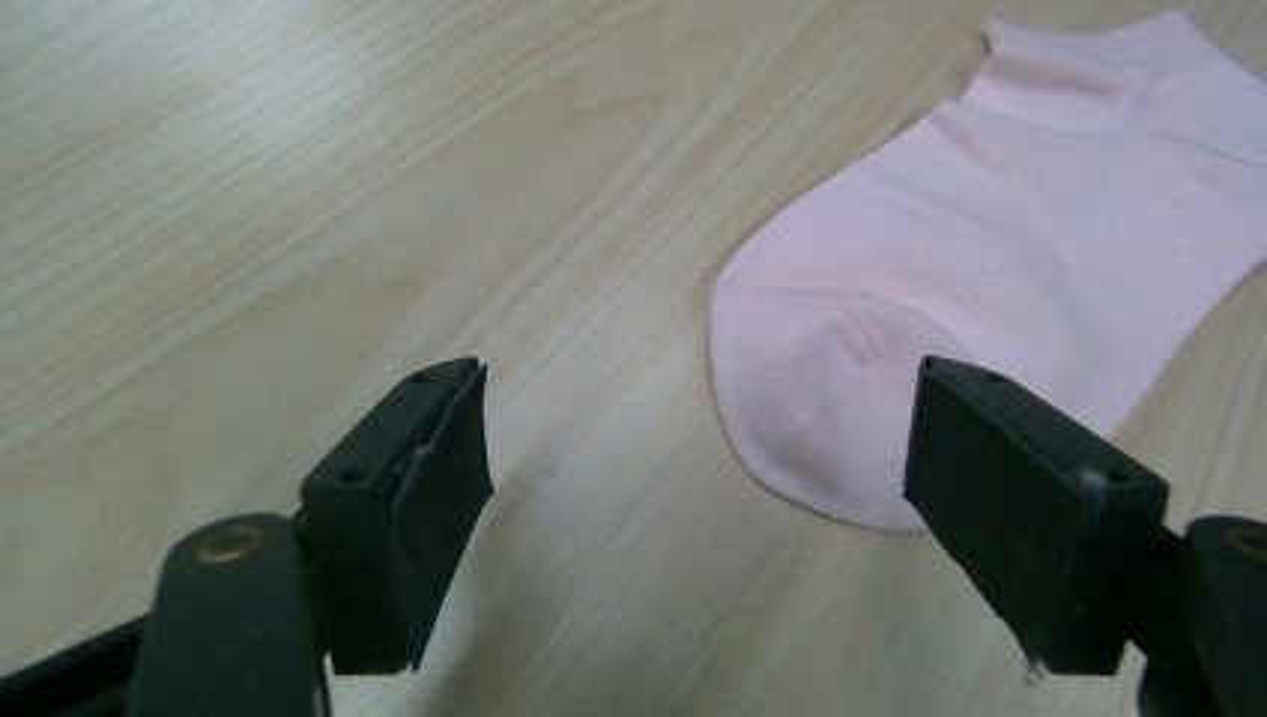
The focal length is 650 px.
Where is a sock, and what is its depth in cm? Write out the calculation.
Pixel: (1026, 246)
Endpoints: (888, 144), (1128, 414)
Size in pixels = √((1128 − 888)² + (414 − 144)²) = 361 px
Physical size ≈ 8.4 cm
Depth = focal length × physical size / size in pixels = 650 × 8.4 / 361 = 15.1 cm
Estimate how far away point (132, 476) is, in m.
0.120
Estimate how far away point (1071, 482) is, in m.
0.065
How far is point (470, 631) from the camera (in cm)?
11.3
